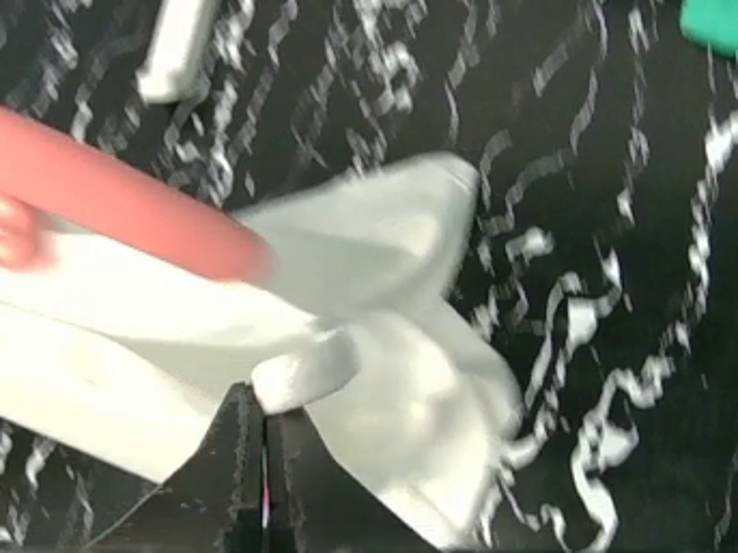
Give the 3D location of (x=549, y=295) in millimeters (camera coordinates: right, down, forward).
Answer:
(89, 10, 435)

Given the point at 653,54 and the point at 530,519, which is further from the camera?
the point at 653,54

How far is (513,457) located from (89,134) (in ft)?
1.261

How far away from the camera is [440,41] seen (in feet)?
1.678

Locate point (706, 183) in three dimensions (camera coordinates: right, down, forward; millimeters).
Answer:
(161, -44, 425)

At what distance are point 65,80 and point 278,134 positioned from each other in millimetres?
212

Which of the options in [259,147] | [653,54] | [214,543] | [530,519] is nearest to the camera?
[214,543]

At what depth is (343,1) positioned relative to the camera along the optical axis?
55.0cm

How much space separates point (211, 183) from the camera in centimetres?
54.3

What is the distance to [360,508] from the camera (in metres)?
0.091

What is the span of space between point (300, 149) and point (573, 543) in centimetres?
27.6

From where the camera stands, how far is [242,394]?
0.137 m

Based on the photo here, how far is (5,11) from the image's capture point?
0.694 meters

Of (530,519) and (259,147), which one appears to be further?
(259,147)

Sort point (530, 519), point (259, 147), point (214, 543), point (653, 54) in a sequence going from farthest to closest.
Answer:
1. point (259, 147)
2. point (653, 54)
3. point (530, 519)
4. point (214, 543)

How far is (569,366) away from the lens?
16.53 inches

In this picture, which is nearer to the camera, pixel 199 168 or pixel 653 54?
pixel 653 54

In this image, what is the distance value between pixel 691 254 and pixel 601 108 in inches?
3.69

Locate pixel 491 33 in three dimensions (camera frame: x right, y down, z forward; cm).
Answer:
(6.9, -14.0, 50.0)

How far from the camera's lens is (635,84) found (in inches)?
17.91

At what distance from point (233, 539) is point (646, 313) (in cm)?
36.3

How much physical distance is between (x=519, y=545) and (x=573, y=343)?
0.328 feet

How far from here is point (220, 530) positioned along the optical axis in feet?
0.273
